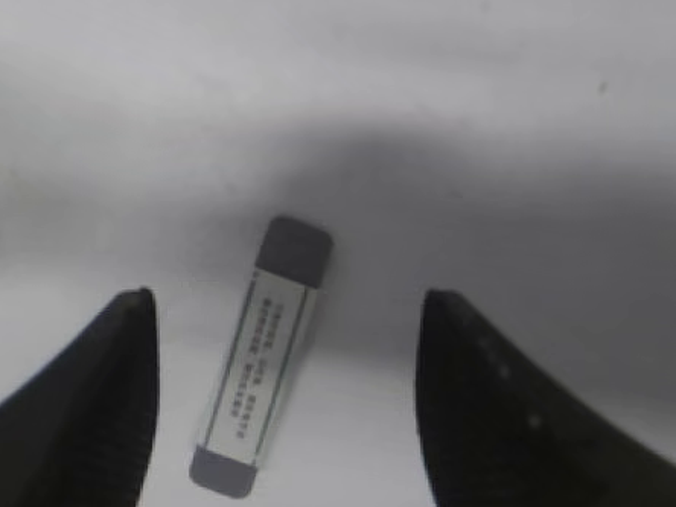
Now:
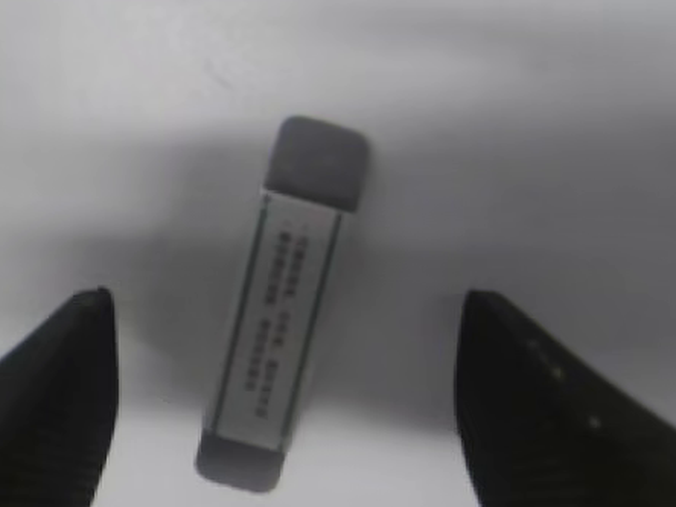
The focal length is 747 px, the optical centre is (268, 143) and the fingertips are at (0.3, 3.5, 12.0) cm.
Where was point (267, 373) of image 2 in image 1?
[247, 405]
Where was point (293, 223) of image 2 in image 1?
[273, 292]
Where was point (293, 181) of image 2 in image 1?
[275, 263]
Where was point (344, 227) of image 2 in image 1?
[310, 298]
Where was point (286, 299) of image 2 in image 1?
[265, 349]
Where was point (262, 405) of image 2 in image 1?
[242, 429]
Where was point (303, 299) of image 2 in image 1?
[277, 350]
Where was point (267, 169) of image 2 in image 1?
[258, 253]
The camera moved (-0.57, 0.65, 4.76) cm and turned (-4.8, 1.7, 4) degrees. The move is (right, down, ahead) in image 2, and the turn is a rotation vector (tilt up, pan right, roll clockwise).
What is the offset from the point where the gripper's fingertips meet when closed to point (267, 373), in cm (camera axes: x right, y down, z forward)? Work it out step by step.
Same point in image 1: (247, 405)
Lens distortion: small
Without the rotation = (247, 405) rotated by (4.8, -1.7, -4) degrees = (241, 338)
Parallax in y = 338 − 373 = -35 px
Pixels from centre = 338 − 143 = 195 px
Depth = (focal length × move down − pixels from centre × move ahead) / parallax = (747 × 0.65 − 195 × 4.76) / (-35) = (485.55 − 928.2) / (-35) = -442.65 / (-35) = 12.6 cm
Right of the camera = (x − centre x) × depth / focal length = (267 − 268) × 12.6 / 747 = 0.0 cm
Down from the camera = (y − centre y) × depth / focal length = (373 − 143) × 12.6 / 747 = 3.9 cm
Offset = (right, down, depth) − fingertips = (0.0, 3.9, 12.6) − (0.3, 3.5, 12.0) = (-0.3, 0.4, 0.6) cm
Between the fingers? yes
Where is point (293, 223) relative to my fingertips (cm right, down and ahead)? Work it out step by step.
Same point in image 1: (273, 292)
Lens distortion: small
Without the rotation = (273, 292) rotated by (4.8, -1.7, -4) degrees = (259, 228)
Parallax in x = 259 − 293 = -34 px
Pixels from centre = 259 − 268 = -9 px
Depth = (focal length × move right − pixels from centre × move ahead) / parallax = (747 × (-0.57) − (-9) × 4.76) / (-34) = (-425.79 − (-42.84)) / (-34) = -382.95 / (-34) = 11.3 cm
Right of the camera = (x − centre x) × depth / focal length = (293 − 268) × 11.3 / 747 = 0.4 cm
Down from the camera = (y − centre y) × depth / focal length = (223 − 143) × 11.3 / 747 = 1.2 cm
Offset = (right, down, depth) − fingertips = (0.4, 1.2, 11.3) − (0.3, 3.5, 12.0) = (0.1, -2.3, -0.7) cm
Between the fingers? no
